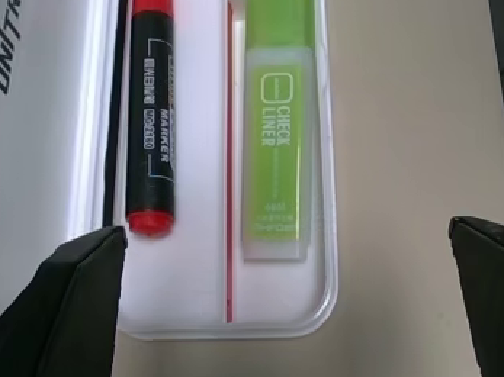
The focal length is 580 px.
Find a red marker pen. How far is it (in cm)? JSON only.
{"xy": [150, 152], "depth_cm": 21.8}
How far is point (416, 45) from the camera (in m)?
0.23
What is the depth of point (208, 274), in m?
0.21
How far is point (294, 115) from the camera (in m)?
0.21
